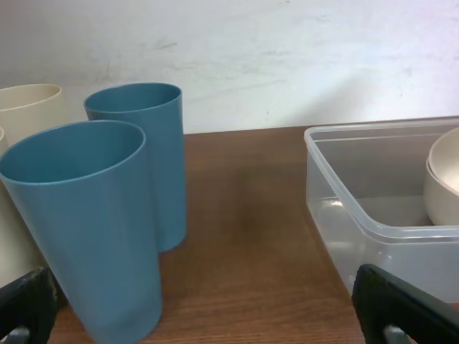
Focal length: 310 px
how far forward must the claw go to be level with the container seen at 452,259
I need it in cm.
Answer: Approx. 11 cm
Tell the distance of the fingers tips to the cup seen at 160,114. I need it in cm.
Answer: Approx. 20 cm
For alignment with the container seen at 452,259, would you move the gripper left or right?
Answer: Right
